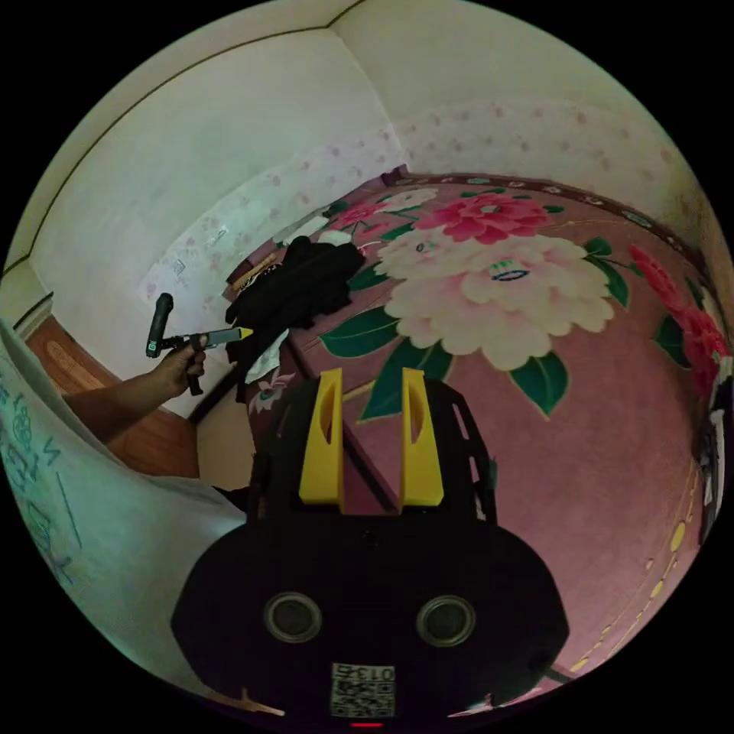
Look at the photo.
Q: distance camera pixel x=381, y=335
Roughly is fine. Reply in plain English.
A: The distance between the lens and pixel x=381, y=335 is 48 cm.
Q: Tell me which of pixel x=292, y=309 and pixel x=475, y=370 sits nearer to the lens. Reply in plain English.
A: Depth-wise, of pixel x=292, y=309 and pixel x=475, y=370, the nearer is pixel x=475, y=370.
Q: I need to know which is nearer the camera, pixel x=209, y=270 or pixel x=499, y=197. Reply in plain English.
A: When pixel x=209, y=270 and pixel x=499, y=197 are compared by distance to the camera, the closer is pixel x=499, y=197.
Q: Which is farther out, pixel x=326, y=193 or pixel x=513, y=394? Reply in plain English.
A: Between pixel x=326, y=193 and pixel x=513, y=394, the more distant from the lens is pixel x=326, y=193.
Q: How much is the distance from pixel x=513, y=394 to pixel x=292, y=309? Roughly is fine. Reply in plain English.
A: Taking depth into account, pixel x=513, y=394 and pixel x=292, y=309 are 60 cm apart.
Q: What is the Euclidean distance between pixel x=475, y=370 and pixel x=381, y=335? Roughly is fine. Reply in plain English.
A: The segment joining pixel x=475, y=370 and pixel x=381, y=335 has a length of 22 cm.
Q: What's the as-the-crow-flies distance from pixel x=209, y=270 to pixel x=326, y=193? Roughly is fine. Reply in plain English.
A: Going straight from pixel x=209, y=270 to pixel x=326, y=193 covers 117 cm.
